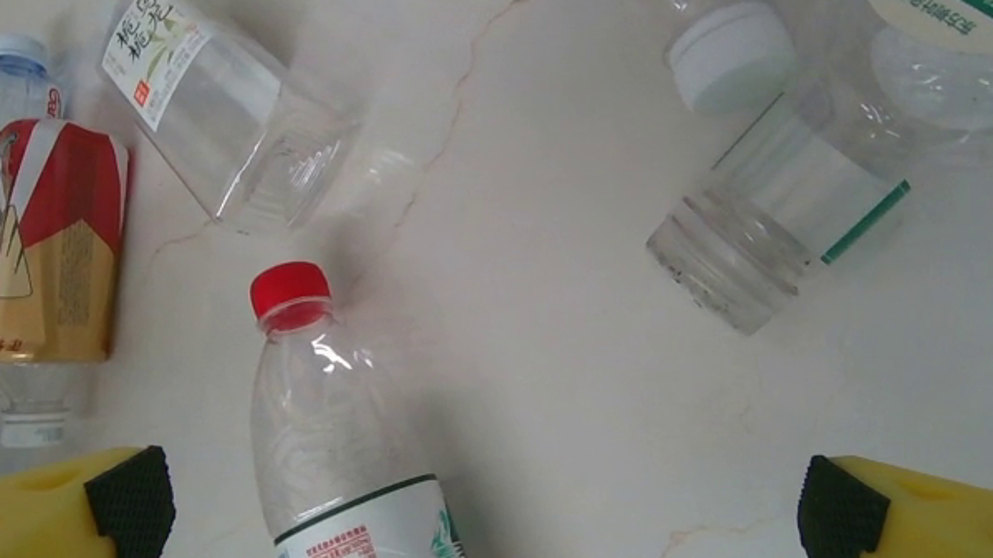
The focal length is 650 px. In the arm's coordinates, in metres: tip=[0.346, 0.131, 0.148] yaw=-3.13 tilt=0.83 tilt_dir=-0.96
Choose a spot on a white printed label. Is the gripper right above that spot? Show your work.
White printed label: pixel (161, 33)
Going straight down, the gripper lands at: (705, 425)
Offset right in the picture ~ -0.240 m
Offset up in the picture ~ 0.181 m
Picture right, in the arm's axes = (cos(yaw), sin(yaw)) = (cos(-3.13), sin(-3.13)) = (-1.000, -0.012)
Picture up, in the arm's axes = (-sin(yaw), cos(yaw)) = (0.012, -1.000)
Move = offset right * picture right + offset up * picture up = -0.240 * (-1.000, -0.012) + 0.181 * (0.012, -1.000) = (0.242, -0.178) m
New position = tip + move = (0.346, 0.131) + (0.242, -0.178) = (0.588, -0.047) m
Distance to move = sqrt(0.242**2 + (-0.178)**2) = 0.300 m
Lined up (within 0.02 m)? 0.300 >= 0.02, so no
